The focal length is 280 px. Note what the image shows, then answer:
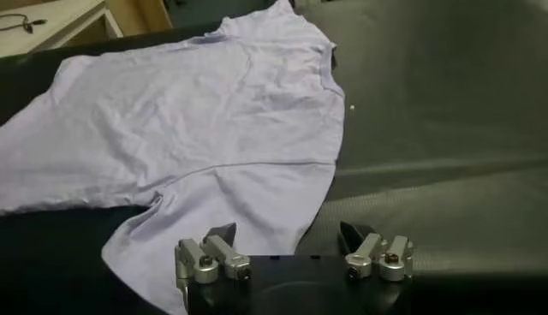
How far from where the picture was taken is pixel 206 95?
1.256 ft

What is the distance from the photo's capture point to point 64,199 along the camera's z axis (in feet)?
0.955

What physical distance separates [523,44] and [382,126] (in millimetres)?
236

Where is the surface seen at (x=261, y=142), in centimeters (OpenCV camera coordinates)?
(-1.5, -2.1, 30.6)

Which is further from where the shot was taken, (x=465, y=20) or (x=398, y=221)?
(x=465, y=20)

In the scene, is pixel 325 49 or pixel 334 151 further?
pixel 325 49

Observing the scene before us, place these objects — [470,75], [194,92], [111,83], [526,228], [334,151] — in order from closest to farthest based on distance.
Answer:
[526,228] < [334,151] < [470,75] < [194,92] < [111,83]

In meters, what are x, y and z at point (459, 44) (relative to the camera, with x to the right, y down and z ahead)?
(0.248, -0.158, 0.376)

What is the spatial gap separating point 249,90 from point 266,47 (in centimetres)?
11.3

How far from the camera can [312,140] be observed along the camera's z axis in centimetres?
29.6

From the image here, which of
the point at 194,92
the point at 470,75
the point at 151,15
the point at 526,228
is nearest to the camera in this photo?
the point at 526,228

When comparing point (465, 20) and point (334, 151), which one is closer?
point (334, 151)

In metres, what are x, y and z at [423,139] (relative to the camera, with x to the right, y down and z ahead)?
(0.146, -0.023, 0.277)

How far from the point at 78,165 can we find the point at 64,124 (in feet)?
0.345

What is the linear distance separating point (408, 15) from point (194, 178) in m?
0.426

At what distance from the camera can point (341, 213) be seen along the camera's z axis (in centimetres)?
23.8

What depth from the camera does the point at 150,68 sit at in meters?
0.460

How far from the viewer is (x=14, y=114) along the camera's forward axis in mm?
429

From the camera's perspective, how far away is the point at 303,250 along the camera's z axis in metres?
0.221

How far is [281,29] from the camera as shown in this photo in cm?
48.6

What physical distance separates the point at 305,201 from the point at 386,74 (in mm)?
216

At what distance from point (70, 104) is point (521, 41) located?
2.071ft

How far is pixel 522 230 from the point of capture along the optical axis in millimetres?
206
